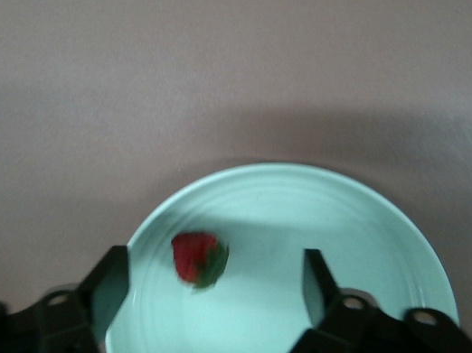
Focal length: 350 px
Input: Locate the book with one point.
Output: I can't answer that: there isn't a book in the photo.
Input: depth from camera for the red strawberry
Reply in plain English.
Output: Around 199 millimetres.
Input: From the camera, how far is the plate located at x=353, y=218? Reply in plain English.
Output: 207 millimetres.
